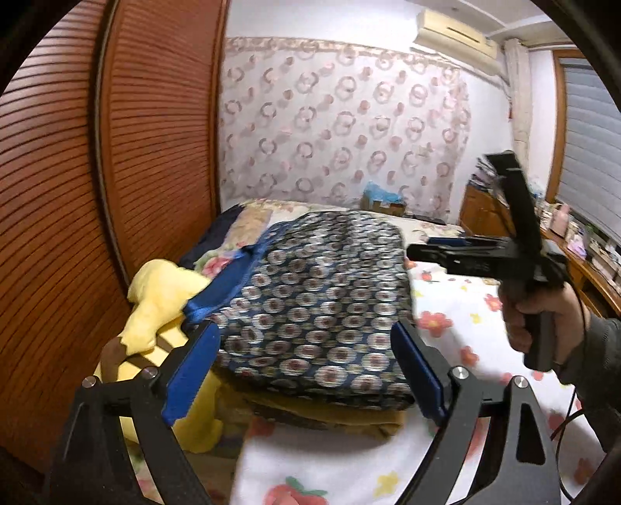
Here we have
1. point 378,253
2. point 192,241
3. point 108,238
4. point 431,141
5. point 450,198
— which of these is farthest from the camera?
point 450,198

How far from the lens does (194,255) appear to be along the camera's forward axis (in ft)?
2.52

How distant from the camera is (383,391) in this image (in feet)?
0.40

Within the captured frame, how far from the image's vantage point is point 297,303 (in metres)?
0.20

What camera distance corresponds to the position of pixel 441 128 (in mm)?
1511

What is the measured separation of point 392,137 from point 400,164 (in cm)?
22.9

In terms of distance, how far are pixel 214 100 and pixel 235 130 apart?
935mm

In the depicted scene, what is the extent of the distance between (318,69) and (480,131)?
1491 mm

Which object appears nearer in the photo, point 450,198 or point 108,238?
point 108,238

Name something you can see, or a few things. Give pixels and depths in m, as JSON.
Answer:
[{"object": "folded patterned shorts", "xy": [322, 303], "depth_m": 0.198}, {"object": "flowered sheet", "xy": [458, 311], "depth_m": 0.286}, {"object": "slatted wooden doors", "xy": [117, 155], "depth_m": 0.407}, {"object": "yellow plush toy", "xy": [163, 307], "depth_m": 0.326}]

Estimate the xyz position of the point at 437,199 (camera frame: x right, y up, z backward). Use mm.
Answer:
(1186, 536, -1829)

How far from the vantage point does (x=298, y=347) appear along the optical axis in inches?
6.06

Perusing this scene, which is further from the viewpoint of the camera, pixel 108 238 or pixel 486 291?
pixel 108 238

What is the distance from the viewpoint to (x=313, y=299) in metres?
0.20

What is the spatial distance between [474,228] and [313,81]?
1.78m

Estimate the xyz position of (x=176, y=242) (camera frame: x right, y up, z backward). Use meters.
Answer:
(-0.456, 0.063, -0.781)

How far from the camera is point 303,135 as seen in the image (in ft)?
5.55

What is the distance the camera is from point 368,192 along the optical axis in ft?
6.04
